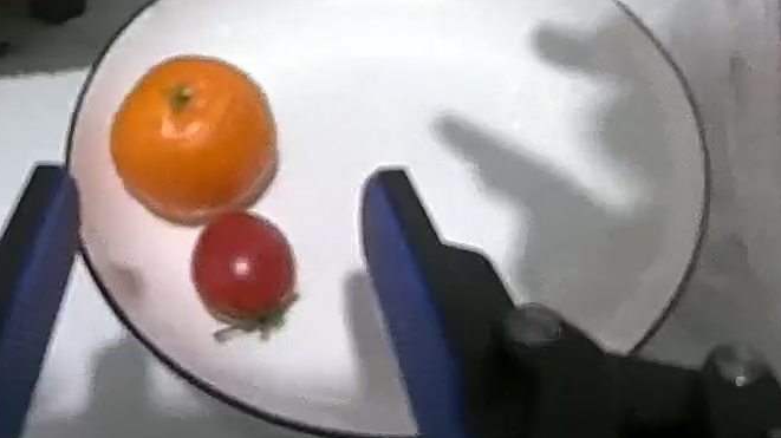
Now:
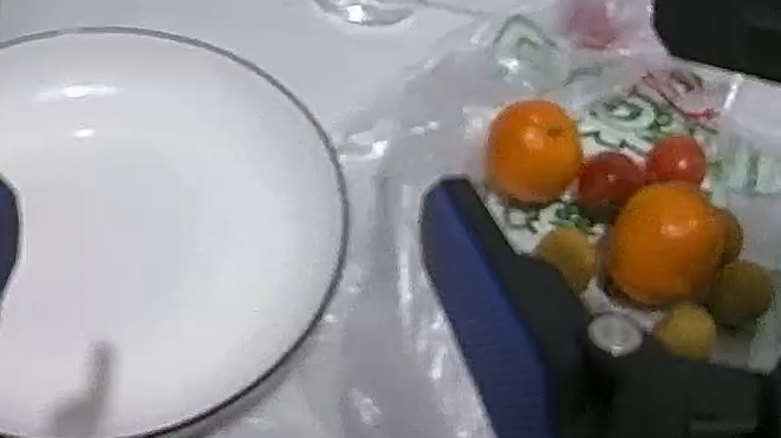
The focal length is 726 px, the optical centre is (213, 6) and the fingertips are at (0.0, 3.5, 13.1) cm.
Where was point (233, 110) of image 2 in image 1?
[526, 3]
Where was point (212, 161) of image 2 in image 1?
[510, 64]
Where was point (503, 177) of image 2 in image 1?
out of view
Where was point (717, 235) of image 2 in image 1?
out of view
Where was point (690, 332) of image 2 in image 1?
out of view
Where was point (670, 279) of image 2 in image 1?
out of view
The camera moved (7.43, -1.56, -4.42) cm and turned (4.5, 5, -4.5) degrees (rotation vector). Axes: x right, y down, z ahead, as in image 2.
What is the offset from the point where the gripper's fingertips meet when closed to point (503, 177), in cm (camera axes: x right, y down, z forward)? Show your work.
In image 1: out of view, so can't triangulate
Depth by eye ≈ 25.3 cm
Right of the camera ≈ 11.0 cm
Down from the camera ≈ 6.5 cm
From the fingertips = (right, down, depth) − fingertips = (11.0, 6.5, 25.3) − (0.0, 3.5, 13.1) = (11.0, 3.0, 12.2) cm
Is that point where the fingertips would close? no
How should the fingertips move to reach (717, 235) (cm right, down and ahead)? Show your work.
In image 1: out of view, so can't triangulate
Depth by eye ≈ 19.6 cm
Right of the camera ≈ 17.3 cm
Down from the camera ≈ 7.9 cm
From the fingertips = (right, down, depth) − fingertips = (17.3, 7.9, 19.6) − (0.0, 3.5, 13.1) = (17.3, 4.4, 6.5) cm
Is that point where the fingertips would close? no
